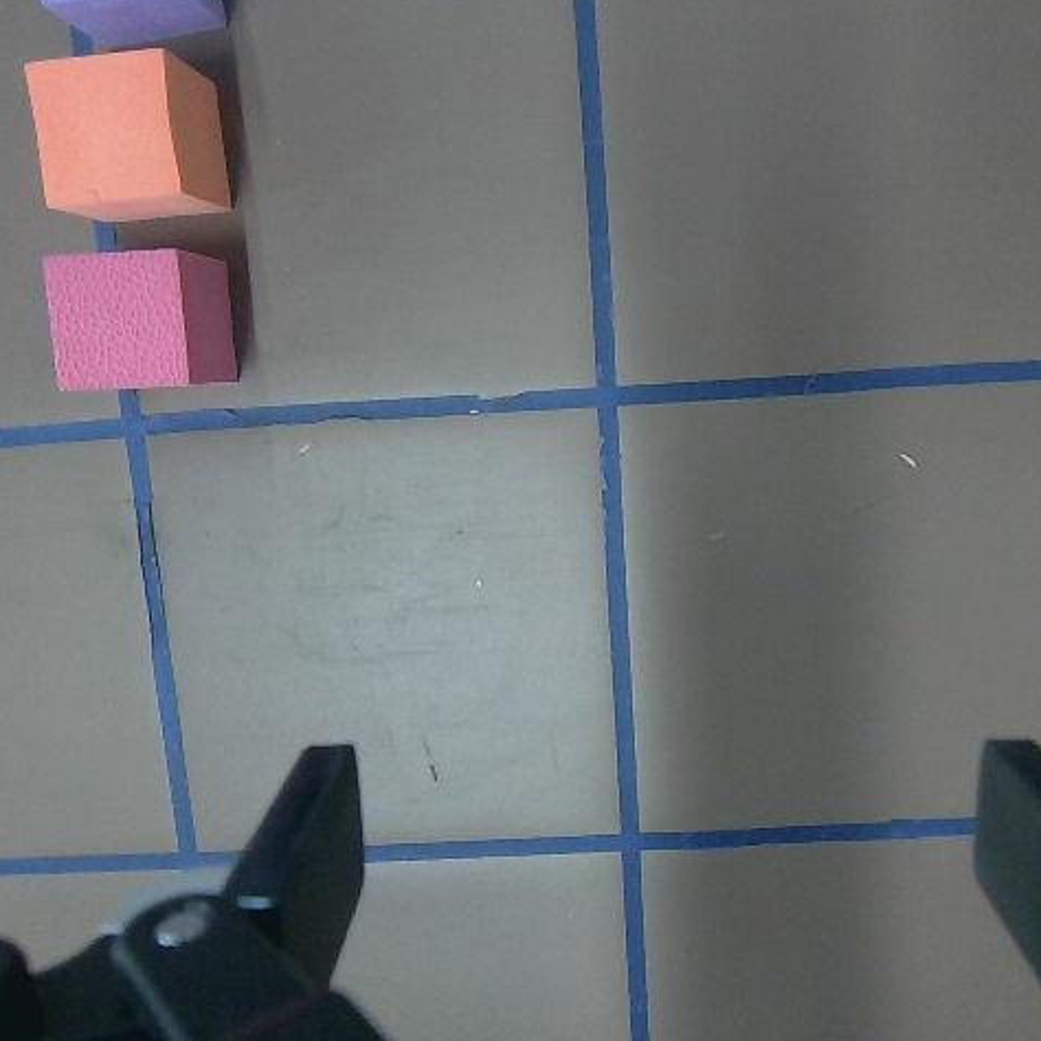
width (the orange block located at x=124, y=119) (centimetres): 8
